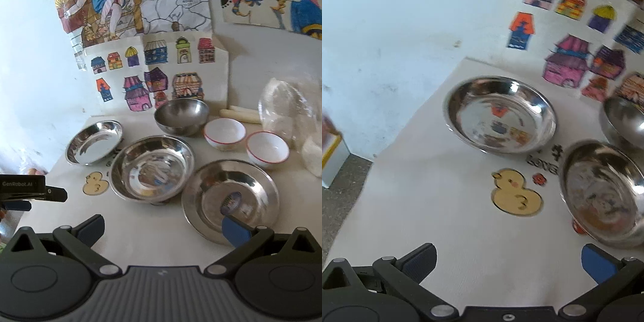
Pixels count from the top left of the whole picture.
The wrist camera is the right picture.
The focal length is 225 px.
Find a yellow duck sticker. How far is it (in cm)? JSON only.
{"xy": [515, 196], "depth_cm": 28.0}
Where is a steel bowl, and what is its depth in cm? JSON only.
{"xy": [628, 124], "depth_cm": 35.7}
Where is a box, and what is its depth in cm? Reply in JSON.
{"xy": [333, 161], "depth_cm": 79.5}
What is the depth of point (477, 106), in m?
0.336
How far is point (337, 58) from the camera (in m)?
0.429
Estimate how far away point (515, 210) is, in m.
0.271
